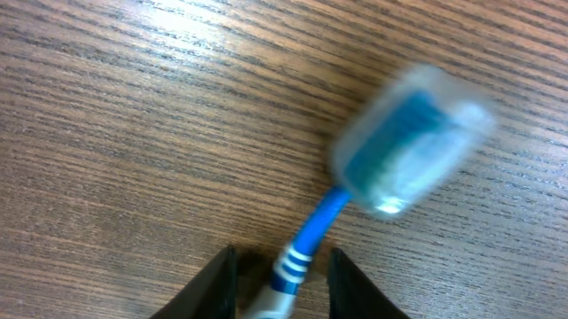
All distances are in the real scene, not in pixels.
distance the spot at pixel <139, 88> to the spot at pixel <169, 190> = 3.2 cm
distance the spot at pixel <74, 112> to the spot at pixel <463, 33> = 11.1 cm
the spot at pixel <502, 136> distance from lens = 8.4 cm
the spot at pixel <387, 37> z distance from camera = 7.6 cm
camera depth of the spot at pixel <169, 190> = 9.0 cm
